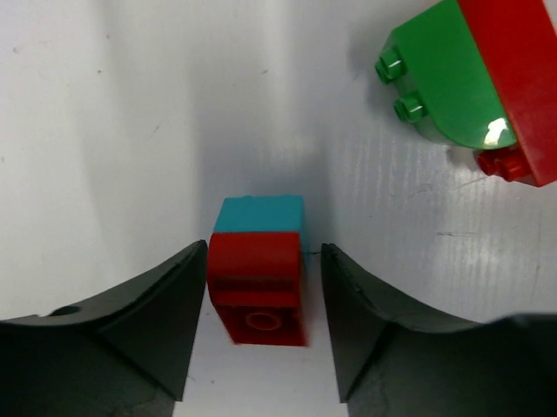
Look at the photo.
distance from camera to the surface at column 523, row 255, in centimetres? Just the number.
=> 13.7
In terms of depth, which comes first from the camera: the white counter at column 130, row 130 or the red-and-teal stacked plastic brick at column 258, row 287?
=> red-and-teal stacked plastic brick
Verify: the surface at column 52, row 50 has smaller depth from the camera than the surface at column 208, row 260. (Y/N)
=> N
What is the depth value of the surface at column 502, row 281, in centimetres? Just the number.
=> 14.1
